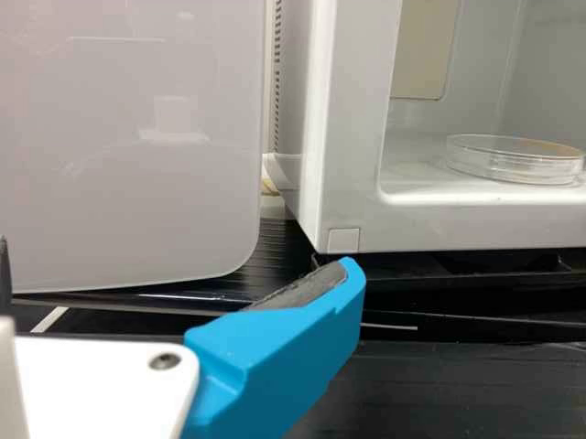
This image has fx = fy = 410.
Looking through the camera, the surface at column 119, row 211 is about 25 centimetres away.
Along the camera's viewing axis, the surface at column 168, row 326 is 27 centimetres out.
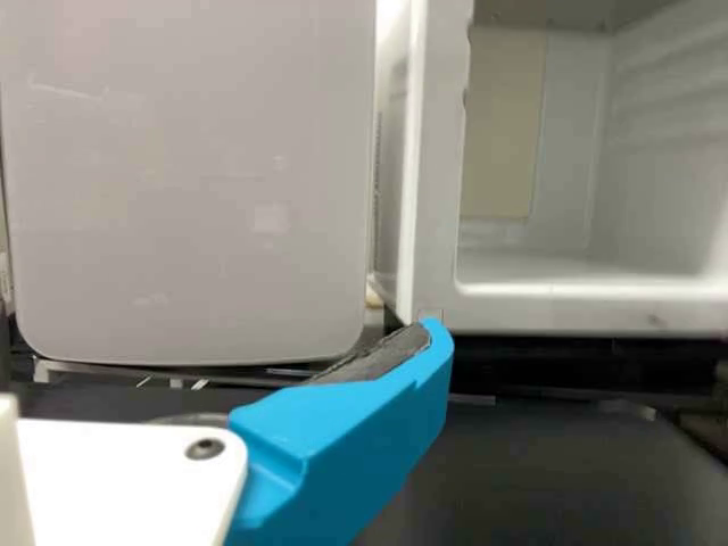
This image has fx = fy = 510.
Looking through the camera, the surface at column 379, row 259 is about 49 centimetres away.
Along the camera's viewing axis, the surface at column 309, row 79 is 38 centimetres out.
